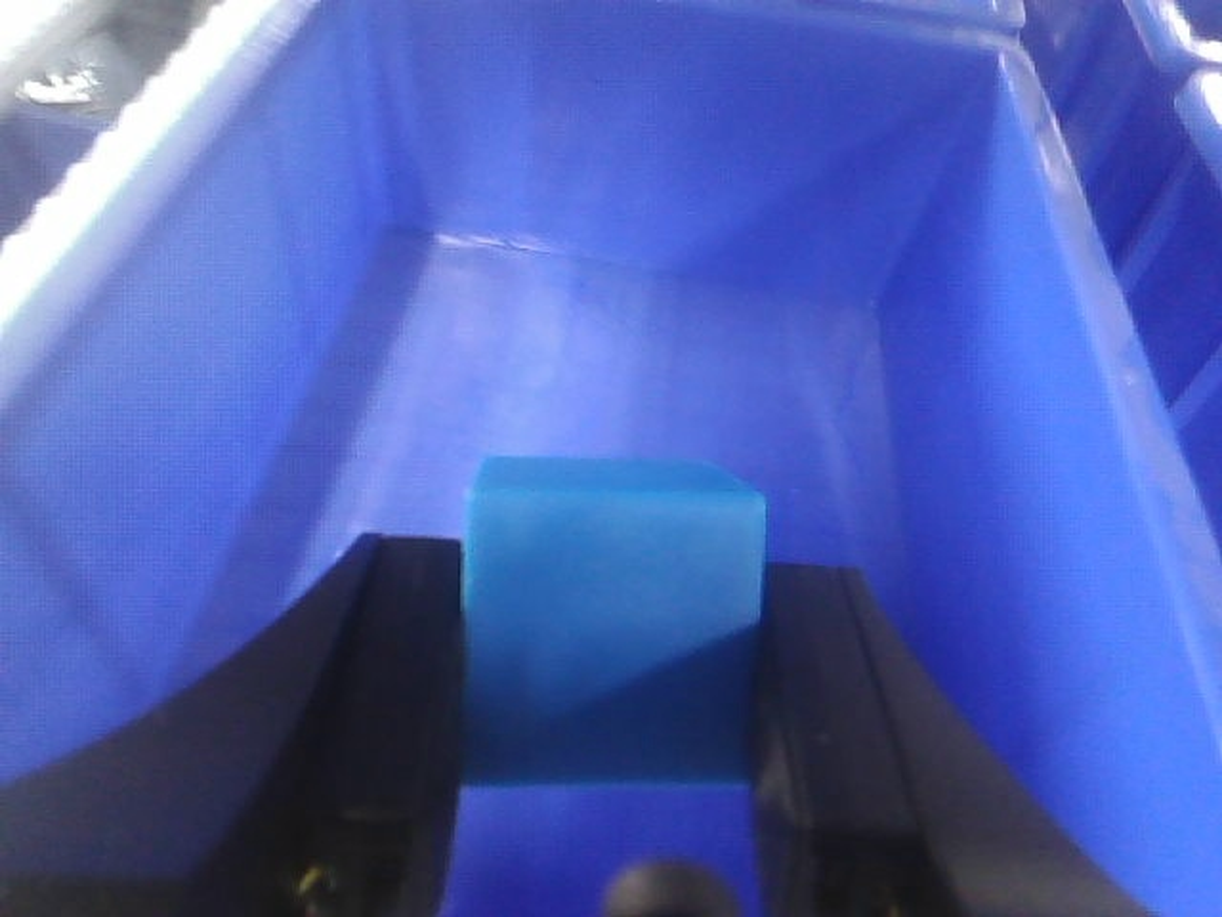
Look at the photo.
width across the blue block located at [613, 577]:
31 millimetres.
